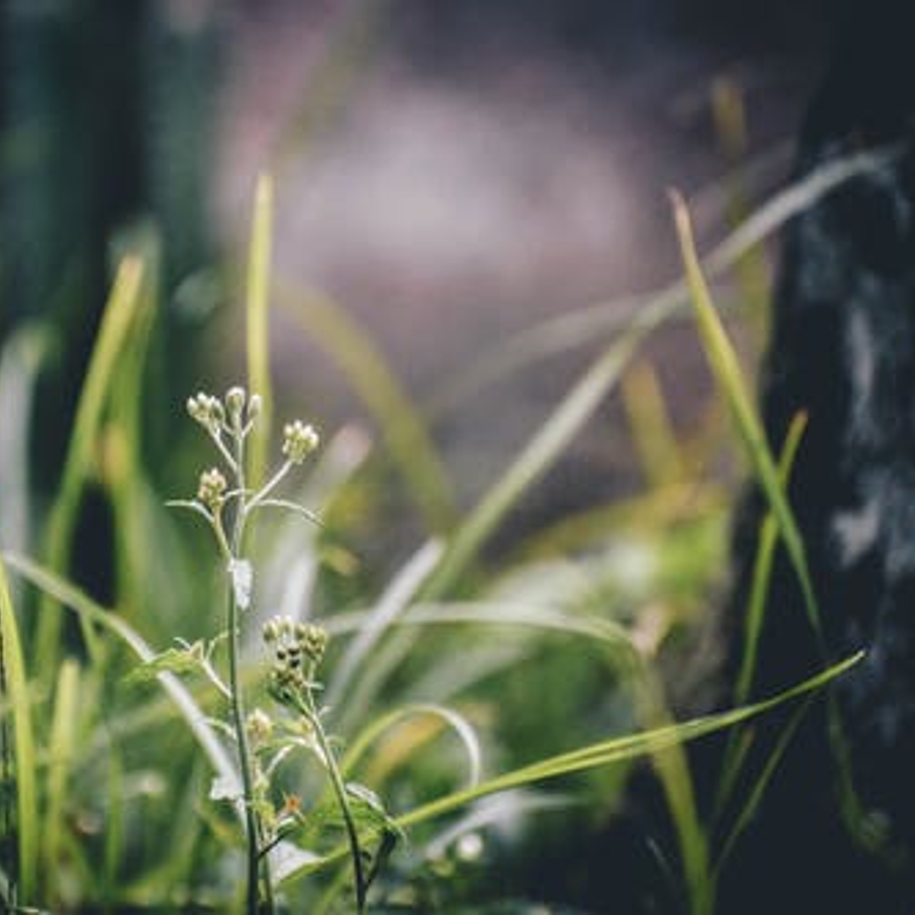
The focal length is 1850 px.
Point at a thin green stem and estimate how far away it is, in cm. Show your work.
Pixel: (234, 688)
Opposite edges: (234, 430), (251, 913)
Span in pixels = sqrt((251 - 234)**2 + (913 - 430)**2) = 483 px
True span ~ 13.7 cm
Distance from the camera = focal length * true span / span in pixels = 1850 * 13.7 / 483 = 52.5 cm
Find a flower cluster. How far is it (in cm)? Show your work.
Pixel: (292, 658)
Opposite edges: (292, 619), (292, 707)
Span in pixels = 707 - 619 = 88 px
True span ~ 2.5 cm
Distance from the camera = focal length * true span / span in pixels = 1850 * 2.5 / 88 = 52.6 cm
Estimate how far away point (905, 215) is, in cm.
62.4
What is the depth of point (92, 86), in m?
1.157
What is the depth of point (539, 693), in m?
0.889
